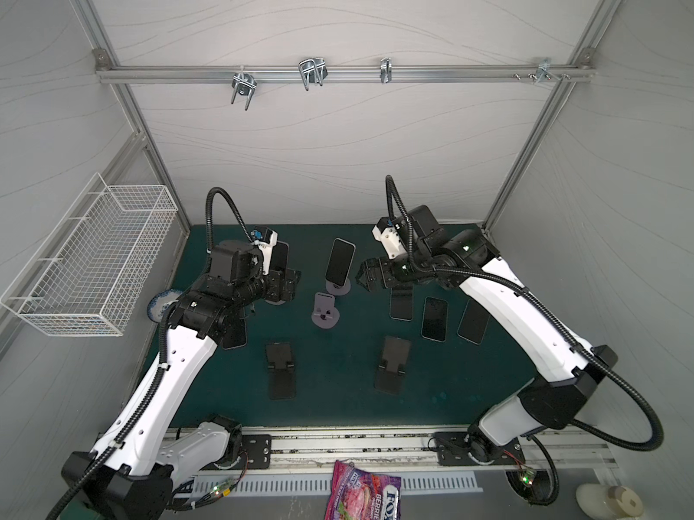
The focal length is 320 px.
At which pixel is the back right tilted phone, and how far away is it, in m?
(433, 326), 0.956 m
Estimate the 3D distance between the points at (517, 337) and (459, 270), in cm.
12.7
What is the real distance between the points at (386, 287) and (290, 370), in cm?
38.6
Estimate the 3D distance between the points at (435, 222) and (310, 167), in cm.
67.0
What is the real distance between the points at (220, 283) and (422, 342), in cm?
66.1
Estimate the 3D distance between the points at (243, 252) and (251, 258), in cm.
2.3
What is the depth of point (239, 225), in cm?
59.8
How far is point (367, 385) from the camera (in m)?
0.856
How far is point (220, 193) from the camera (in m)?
0.555
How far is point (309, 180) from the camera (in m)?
1.103
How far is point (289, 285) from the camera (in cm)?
64.3
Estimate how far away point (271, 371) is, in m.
0.841
